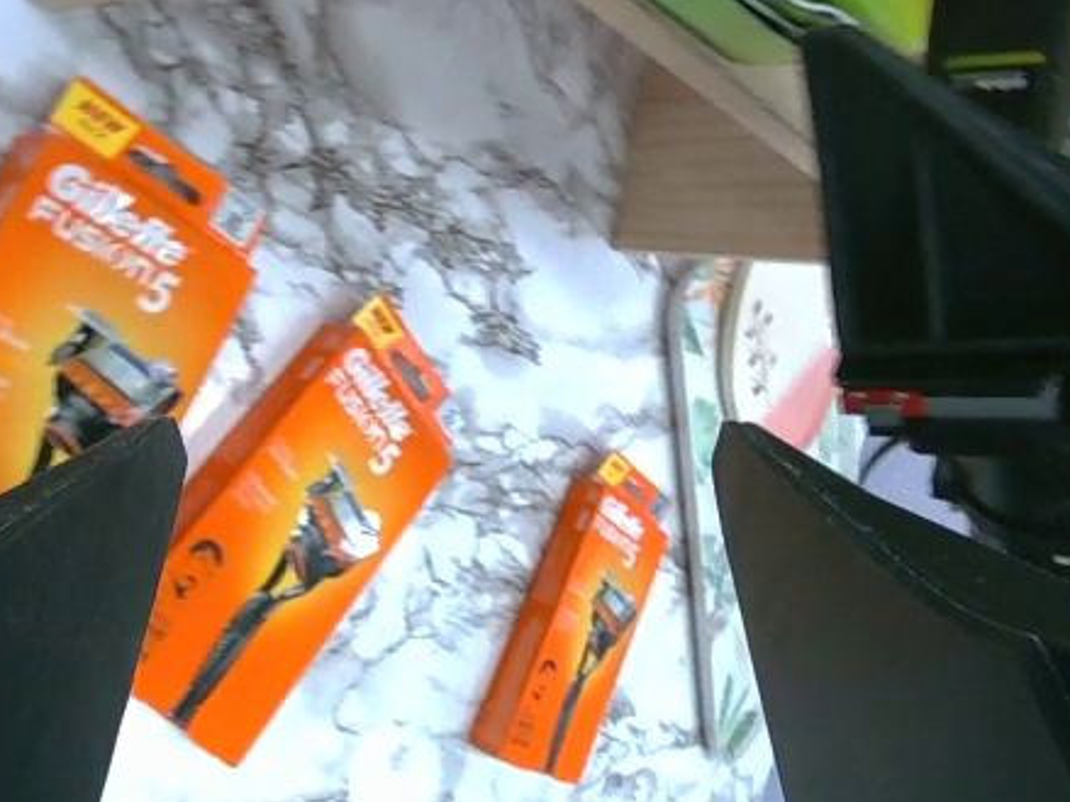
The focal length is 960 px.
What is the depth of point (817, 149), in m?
0.239
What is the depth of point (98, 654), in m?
0.119
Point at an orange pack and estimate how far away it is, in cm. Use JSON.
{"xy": [554, 686], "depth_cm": 58.6}
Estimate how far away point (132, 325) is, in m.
0.357
